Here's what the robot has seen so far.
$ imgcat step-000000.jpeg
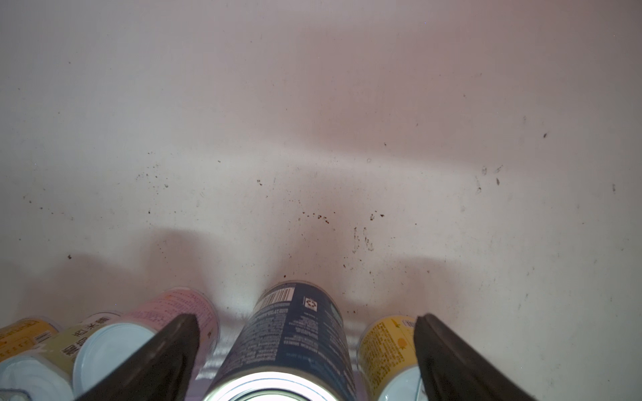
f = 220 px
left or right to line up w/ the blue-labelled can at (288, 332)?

Left

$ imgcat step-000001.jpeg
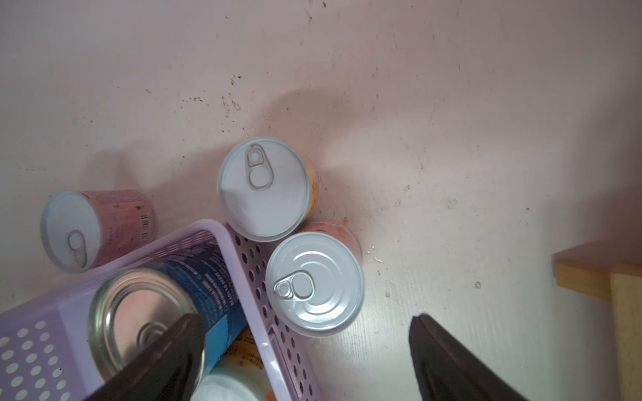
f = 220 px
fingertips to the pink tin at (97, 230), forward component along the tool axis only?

115 mm

